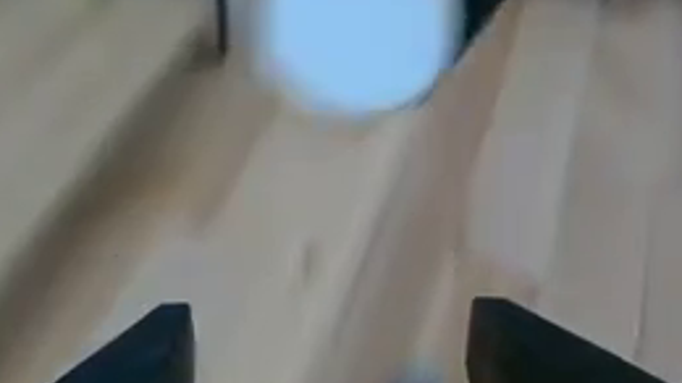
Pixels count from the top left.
Guess how far point (260, 339) is from the lens.
a: 19.7 centimetres
b: 36.1 centimetres
=> b: 36.1 centimetres
Give me the range from the camera to point (74, 148).
a: 37.0 centimetres
b: 119.7 centimetres
c: 66.6 centimetres
=> a: 37.0 centimetres
So how far away from us is point (428, 316) in this picture?
a: 72.9 centimetres
b: 37.8 centimetres
=> b: 37.8 centimetres
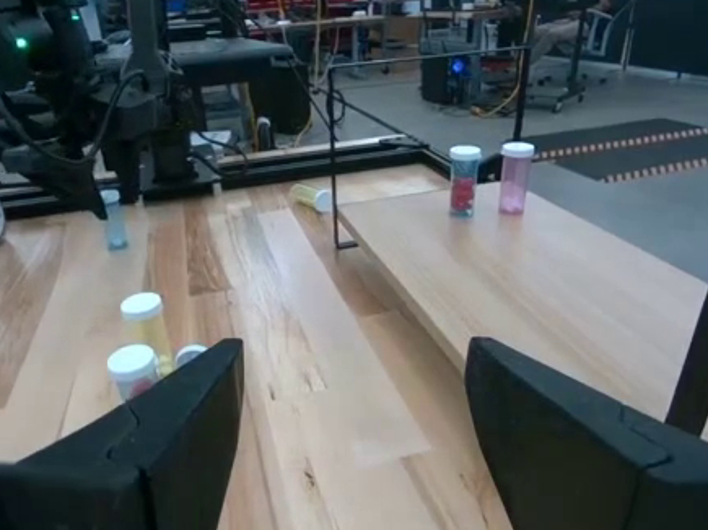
Guess how far point (46, 262) is from the lens.
a: 109.2 centimetres
b: 54.4 centimetres
c: 27.1 centimetres
=> b: 54.4 centimetres
Give me the range from the camera to point (676, 332).
a: 32.8 centimetres
b: 20.1 centimetres
=> a: 32.8 centimetres
So how far away from us is point (629, 64) in this picture?
a: 531.8 centimetres
b: 113.7 centimetres
c: 245.9 centimetres
=> a: 531.8 centimetres
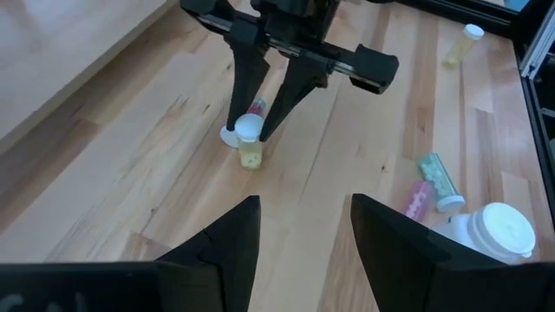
Guess how far point (378, 238) is from the lens.
a: 12.6 centimetres
b: 8.3 centimetres
c: 5.4 centimetres
d: 19.2 centimetres
=> b: 8.3 centimetres
Give me the range from the camera to point (179, 158).
a: 16.5 centimetres
b: 88.5 centimetres
c: 50.6 centimetres
d: 28.9 centimetres
=> d: 28.9 centimetres
So how far away from us is point (401, 229) in this picture?
a: 7.4 centimetres
b: 10.9 centimetres
=> a: 7.4 centimetres
